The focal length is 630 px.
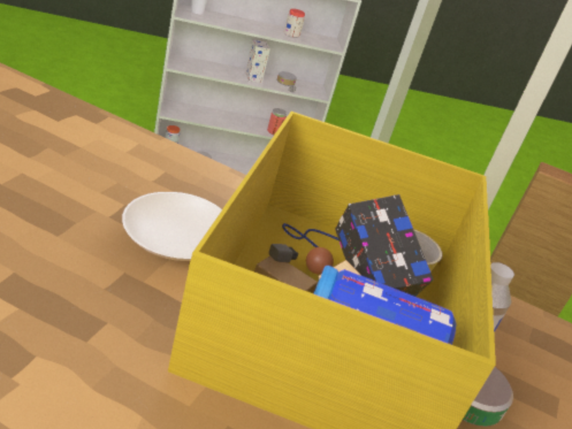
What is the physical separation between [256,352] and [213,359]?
0.052 meters

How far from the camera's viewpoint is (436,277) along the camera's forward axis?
3.186 ft

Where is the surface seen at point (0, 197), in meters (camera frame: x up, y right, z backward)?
(0.024, -0.404, -0.875)

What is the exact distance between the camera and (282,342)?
2.071 ft

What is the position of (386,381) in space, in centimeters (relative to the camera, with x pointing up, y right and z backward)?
(-16.4, 9.8, -62.2)

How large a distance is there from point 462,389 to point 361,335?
0.108 metres

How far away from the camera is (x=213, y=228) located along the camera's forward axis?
646 millimetres

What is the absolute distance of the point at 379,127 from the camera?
2.921 metres

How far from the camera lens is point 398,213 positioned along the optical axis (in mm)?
799

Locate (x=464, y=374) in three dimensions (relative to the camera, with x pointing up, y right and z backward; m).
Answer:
(-0.150, 0.167, -0.594)

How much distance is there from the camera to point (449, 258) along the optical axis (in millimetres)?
946

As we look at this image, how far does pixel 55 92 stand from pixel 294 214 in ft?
1.735

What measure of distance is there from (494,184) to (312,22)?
1.046 m

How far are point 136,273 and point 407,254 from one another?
13.72 inches

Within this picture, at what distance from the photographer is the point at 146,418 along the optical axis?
25.18 inches

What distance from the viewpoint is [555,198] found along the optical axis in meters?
1.978

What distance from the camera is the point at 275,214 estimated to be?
1.007m
